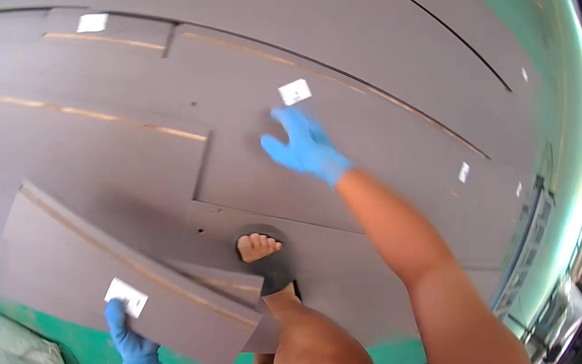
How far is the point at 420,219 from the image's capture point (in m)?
0.362

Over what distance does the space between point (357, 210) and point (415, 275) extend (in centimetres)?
13.2

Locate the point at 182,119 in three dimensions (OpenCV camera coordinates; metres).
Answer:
(-0.211, -0.125, 0.505)

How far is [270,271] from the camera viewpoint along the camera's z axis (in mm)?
551

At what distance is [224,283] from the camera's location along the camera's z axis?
40.1 cm

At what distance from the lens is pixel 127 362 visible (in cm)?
31.6

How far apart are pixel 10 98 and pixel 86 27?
0.777 ft

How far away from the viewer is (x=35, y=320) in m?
0.803

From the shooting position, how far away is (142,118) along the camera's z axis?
0.478 meters

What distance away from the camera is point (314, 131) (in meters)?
0.464

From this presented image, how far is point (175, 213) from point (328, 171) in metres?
0.319

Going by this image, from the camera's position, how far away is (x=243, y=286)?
41.0 centimetres

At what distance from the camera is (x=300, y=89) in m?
0.577

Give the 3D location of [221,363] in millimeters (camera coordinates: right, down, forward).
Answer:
(-103, 297, 373)

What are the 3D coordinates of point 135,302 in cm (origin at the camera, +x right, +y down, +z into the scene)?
(-22.6, 18.3, 33.8)
